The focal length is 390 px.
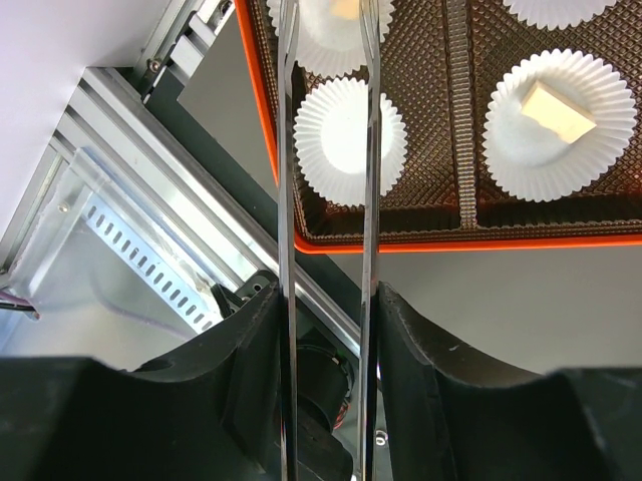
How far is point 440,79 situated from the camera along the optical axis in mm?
213

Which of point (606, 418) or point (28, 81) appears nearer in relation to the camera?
point (606, 418)

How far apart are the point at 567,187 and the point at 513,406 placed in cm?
20.6

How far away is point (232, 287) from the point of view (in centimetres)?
35.2

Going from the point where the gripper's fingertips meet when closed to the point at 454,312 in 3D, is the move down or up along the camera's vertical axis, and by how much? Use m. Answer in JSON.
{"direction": "down", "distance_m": 0.035}

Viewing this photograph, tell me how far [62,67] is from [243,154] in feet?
0.50

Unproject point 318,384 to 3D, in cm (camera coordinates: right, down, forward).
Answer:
(-0.6, 11.1, 30.3)

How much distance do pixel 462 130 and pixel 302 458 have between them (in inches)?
8.14

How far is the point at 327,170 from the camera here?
0.808ft

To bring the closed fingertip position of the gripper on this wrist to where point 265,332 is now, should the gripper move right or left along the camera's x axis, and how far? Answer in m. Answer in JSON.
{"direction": "left", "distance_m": 0.017}

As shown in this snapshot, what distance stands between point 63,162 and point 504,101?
366 millimetres

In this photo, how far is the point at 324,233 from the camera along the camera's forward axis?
0.824 feet

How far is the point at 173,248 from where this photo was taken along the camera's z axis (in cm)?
35.4

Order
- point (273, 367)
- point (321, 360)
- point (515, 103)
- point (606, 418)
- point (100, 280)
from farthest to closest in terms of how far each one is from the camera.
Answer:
1. point (100, 280)
2. point (321, 360)
3. point (515, 103)
4. point (273, 367)
5. point (606, 418)

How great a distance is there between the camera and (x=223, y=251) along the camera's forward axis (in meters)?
0.34

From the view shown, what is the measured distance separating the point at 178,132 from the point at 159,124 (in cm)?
1.7

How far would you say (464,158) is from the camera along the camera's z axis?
20.4 cm

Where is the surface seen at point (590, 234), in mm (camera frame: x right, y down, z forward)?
(136, -3, 200)

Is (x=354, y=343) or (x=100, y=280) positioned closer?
(x=354, y=343)

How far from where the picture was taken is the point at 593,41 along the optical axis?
19.2 centimetres

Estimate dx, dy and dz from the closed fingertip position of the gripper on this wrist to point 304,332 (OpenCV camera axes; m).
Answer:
(-0.020, 0.060, 0.192)

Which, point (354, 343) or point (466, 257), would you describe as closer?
point (466, 257)

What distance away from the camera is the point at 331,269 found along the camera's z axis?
0.32 m

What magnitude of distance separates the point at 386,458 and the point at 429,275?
0.630ft

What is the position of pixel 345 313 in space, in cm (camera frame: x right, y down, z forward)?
(1.7, 6.2, 33.6)

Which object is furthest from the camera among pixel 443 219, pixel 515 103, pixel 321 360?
pixel 321 360

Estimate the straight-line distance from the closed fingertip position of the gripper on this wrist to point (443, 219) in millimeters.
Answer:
112
